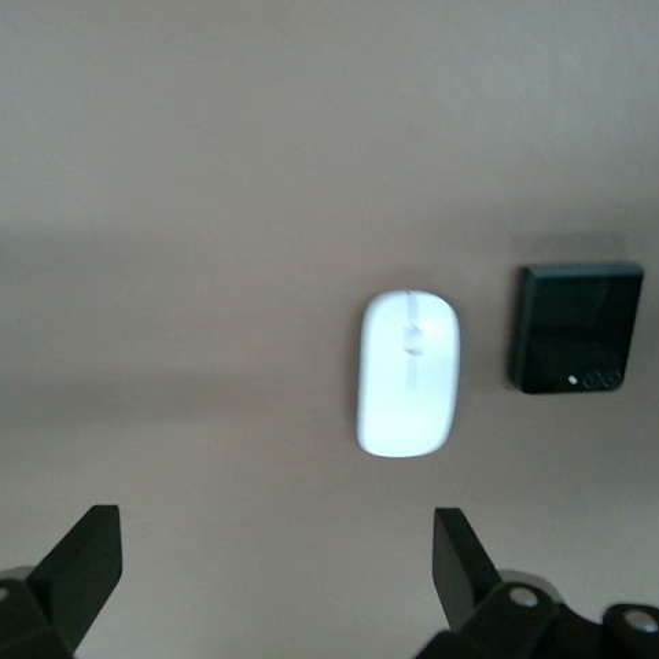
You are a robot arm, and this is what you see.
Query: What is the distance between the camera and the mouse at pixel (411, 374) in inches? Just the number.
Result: 12.9
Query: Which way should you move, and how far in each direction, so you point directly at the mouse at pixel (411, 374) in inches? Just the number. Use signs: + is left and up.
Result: (-2.8, 0.9)
